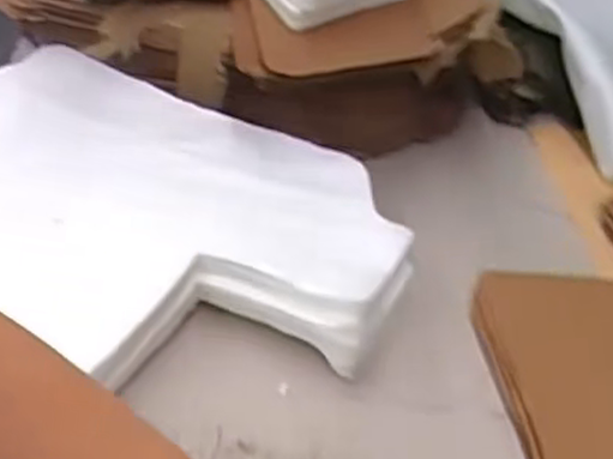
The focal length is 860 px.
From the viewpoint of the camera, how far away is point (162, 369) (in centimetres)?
53.0

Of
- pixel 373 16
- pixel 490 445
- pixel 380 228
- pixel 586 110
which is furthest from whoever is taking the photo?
pixel 586 110

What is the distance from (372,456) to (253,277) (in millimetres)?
123

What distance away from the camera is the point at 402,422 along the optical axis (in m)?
0.514

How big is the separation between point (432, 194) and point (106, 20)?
30.4cm

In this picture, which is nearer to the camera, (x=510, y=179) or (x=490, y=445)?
(x=490, y=445)

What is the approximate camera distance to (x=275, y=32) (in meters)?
0.683

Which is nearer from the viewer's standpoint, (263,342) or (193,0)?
(263,342)

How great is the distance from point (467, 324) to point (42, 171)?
1.026ft

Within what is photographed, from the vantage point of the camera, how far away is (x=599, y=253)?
66.5 cm

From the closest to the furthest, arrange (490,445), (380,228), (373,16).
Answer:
(490,445)
(380,228)
(373,16)

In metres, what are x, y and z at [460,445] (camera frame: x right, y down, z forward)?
(0.084, 0.122, 0.514)

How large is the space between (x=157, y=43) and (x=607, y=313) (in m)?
0.392

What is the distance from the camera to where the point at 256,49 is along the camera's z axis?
699mm

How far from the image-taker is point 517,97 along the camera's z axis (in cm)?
78.5

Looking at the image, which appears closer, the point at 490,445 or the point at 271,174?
the point at 490,445

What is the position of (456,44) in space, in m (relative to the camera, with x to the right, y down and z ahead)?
(0.113, -0.144, 0.674)

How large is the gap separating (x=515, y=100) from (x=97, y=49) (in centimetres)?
37.1

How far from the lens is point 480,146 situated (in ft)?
2.497

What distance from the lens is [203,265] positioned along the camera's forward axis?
536 millimetres

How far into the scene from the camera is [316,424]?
0.507m

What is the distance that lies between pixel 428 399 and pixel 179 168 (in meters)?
0.242

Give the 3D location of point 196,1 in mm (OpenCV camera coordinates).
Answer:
(-92, -189, 693)
